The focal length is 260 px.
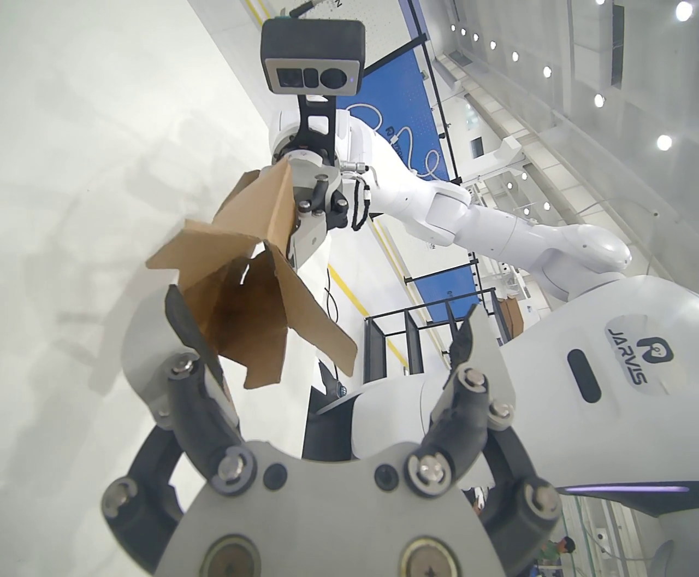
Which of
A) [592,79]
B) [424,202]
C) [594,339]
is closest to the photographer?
[594,339]

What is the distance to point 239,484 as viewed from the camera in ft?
0.171

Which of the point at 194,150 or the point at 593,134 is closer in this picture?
the point at 194,150

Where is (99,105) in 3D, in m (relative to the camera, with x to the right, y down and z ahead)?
(-0.244, -0.195, 0.248)

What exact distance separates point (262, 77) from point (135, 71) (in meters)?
2.121

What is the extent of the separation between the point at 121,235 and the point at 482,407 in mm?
317

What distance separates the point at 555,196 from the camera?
4.207 metres

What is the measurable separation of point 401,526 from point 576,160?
5.847m

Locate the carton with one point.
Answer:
[246,306]

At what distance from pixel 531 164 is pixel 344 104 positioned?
412.3 cm

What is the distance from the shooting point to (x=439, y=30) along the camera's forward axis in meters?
4.951

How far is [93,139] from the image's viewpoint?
238 mm

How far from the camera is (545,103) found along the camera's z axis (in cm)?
416.6

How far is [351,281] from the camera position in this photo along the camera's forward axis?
2.354 m

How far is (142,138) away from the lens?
0.288 metres

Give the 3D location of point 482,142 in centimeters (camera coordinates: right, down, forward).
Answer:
(294.2, -296.9, 500.5)

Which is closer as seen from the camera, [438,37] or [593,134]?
[593,134]

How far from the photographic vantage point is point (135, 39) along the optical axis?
0.983 feet
